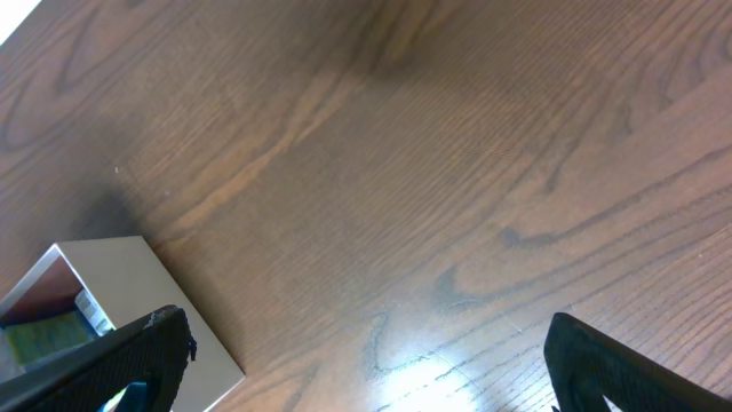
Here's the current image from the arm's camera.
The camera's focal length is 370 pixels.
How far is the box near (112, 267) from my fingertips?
33.4 cm
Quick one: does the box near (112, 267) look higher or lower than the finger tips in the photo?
higher
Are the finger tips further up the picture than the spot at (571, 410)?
yes
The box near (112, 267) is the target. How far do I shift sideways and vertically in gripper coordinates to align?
left: 23.0 cm; down: 12.1 cm
